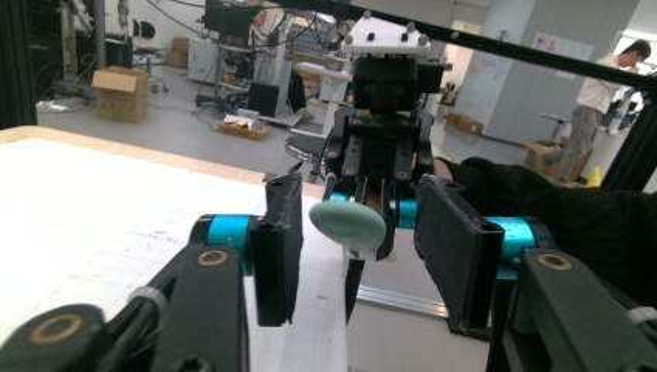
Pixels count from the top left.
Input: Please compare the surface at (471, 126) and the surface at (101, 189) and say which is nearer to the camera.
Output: the surface at (101, 189)
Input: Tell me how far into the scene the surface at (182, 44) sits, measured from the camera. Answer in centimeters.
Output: 424.4cm
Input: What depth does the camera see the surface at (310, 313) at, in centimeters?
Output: 31.0cm
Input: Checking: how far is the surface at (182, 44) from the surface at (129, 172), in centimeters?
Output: 444.0cm
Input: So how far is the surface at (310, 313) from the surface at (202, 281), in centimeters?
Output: 27.0cm
